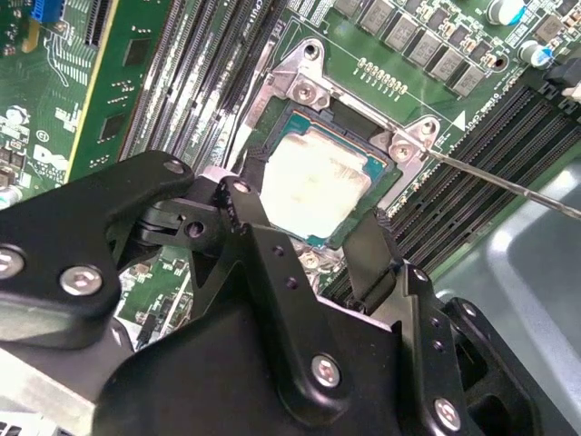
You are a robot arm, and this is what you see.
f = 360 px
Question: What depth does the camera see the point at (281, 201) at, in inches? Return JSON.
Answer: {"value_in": 6.3}

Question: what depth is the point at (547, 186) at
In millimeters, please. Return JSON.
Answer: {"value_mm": 160}

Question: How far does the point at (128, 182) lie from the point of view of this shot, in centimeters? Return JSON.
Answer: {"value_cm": 8.7}

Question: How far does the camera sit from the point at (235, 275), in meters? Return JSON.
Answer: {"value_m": 0.092}

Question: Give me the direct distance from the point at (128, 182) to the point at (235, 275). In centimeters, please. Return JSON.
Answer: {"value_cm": 3.5}

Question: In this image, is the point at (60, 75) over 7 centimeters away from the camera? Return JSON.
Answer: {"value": true}

